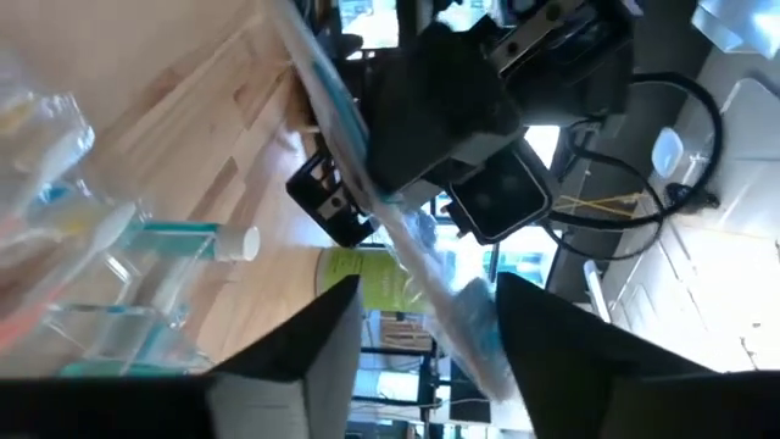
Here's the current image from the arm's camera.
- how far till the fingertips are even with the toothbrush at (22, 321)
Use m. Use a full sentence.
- The gripper's remaining advance to be level with the toothbrush at (22, 321) is 0.063 meters.
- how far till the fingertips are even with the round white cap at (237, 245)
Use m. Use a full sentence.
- The gripper's remaining advance to be level with the round white cap at (237, 245) is 0.126 meters.
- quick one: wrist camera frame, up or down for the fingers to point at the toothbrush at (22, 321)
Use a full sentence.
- To point straight at the toothbrush at (22, 321), the robot's hand shifts in its camera picture down.
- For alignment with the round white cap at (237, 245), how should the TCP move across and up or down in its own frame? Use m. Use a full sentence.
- Aligning the claw with the round white cap at (237, 245) in gripper coordinates takes 0.110 meters left and 0.045 meters down.
